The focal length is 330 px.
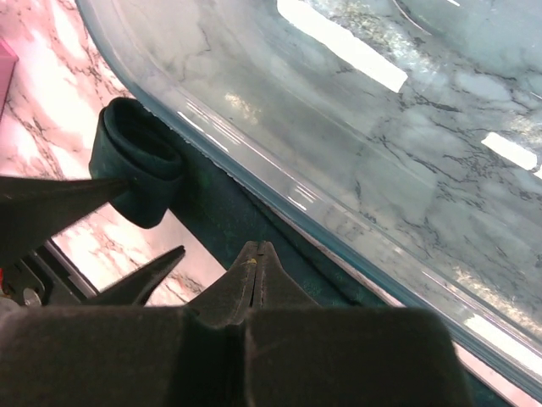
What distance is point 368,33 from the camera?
0.16 m

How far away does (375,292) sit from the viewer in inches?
7.63

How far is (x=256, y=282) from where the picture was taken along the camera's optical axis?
0.316 feet

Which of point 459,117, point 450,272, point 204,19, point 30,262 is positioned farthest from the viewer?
point 30,262

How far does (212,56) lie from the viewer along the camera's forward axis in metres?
0.20

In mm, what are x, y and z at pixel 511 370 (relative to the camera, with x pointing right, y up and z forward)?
(126, -88, 174)

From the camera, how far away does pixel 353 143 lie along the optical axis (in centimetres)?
17.8

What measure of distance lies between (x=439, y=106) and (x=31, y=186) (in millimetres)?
193

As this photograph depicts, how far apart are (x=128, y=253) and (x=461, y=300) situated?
0.25m

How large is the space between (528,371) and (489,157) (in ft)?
0.38

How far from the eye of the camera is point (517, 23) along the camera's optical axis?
135mm

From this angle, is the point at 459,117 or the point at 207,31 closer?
the point at 459,117

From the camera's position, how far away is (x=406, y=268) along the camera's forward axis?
0.604ft

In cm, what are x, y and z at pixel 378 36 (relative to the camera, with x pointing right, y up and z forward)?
(5.1, 8.1, 15.8)

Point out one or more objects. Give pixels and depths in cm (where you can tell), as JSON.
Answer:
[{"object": "blue tub", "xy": [339, 127], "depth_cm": 17.9}, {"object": "tie strip", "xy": [212, 220]}]

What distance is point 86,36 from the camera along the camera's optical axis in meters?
0.24

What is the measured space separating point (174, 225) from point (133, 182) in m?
0.06

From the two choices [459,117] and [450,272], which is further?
[450,272]
